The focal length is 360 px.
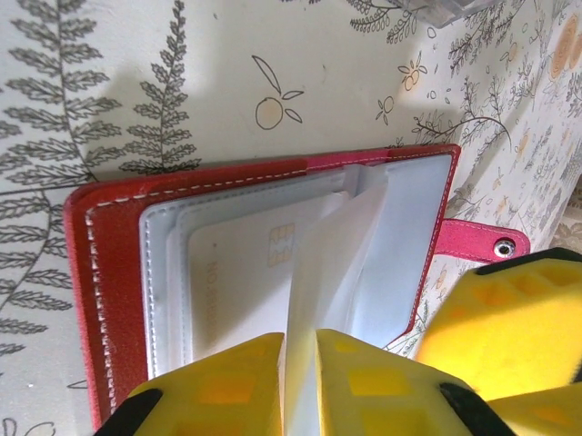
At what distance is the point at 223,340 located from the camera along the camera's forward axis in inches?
3.76

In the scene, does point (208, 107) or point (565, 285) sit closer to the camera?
point (208, 107)

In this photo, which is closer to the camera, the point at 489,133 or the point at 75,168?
the point at 75,168

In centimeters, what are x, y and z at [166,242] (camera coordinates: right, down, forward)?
(-2.7, 0.5, 7.4)

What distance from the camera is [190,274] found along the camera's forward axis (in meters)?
0.081

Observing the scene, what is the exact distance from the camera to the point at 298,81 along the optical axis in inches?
3.55

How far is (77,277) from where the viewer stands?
65 millimetres

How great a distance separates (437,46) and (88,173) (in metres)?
0.124

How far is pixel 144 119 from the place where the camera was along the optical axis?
0.067 metres

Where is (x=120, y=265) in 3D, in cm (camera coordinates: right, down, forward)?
(-3.4, 0.9, 6.9)

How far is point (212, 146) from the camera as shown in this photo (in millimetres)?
80

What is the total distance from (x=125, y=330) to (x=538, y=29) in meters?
0.243

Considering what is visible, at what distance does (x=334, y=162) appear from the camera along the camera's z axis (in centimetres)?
10.7

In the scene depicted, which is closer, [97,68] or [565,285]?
[97,68]

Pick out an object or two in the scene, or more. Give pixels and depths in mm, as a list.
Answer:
- pale credit card (238,277): 92 mm
- red card holder (105,272): 68 mm

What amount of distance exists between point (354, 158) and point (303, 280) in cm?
4.2

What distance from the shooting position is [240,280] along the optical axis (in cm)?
9.3
